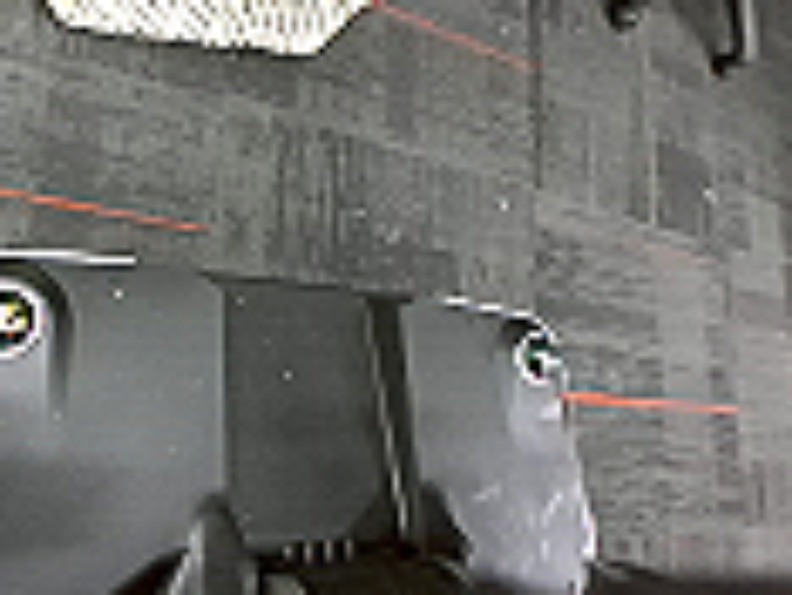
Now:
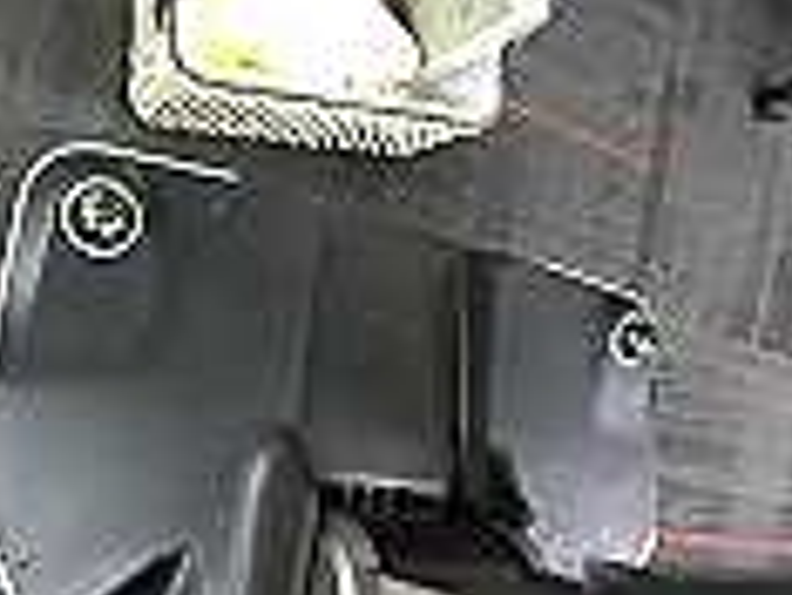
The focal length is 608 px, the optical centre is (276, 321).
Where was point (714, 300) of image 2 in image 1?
[607, 185]
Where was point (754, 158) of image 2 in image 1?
[617, 64]
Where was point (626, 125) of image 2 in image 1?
[500, 33]
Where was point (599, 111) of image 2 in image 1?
[476, 21]
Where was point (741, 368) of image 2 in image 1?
[645, 245]
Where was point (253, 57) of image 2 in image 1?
out of view
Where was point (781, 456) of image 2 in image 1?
[697, 326]
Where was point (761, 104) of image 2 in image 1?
[614, 15]
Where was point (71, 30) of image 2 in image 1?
out of view
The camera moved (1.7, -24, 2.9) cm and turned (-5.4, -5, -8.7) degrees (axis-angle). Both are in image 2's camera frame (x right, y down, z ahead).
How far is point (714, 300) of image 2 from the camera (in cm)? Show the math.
Same point in image 1: (607, 185)
Lens distortion: small
With the camera's turn undone = (607, 185) rotated by (5.4, 5, 8.7) degrees = (711, 175)
Parallax in y = 175 - 300 = -125 px
Pixels from centre = 175 - 321 = -146 px
Depth = (focal length · move down - pixels from centre · move ahead) / parallax = (608 · (-24) - (-146) · 2.9) / (-125) = (-14592 - (-423.4)) / (-125) = -14168.6 / (-125) = 113.3 cm
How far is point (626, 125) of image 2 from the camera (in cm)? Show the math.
Same point in image 1: (500, 33)
Lens distortion: small
With the camera's turn undone = (500, 33) rotated by (5.4, 5, 8.7) degrees = (626, -9)
Parallax in y = -9 - 125 = -134 px
Pixels from centre = -9 - 321 = -330 px
Depth = (focal length · move down - pixels from centre · move ahead) / parallax = (608 · (-24) - (-330) · 2.9) / (-134) = (-14592 - (-957)) / (-134) = -13635 / (-134) = 101.8 cm
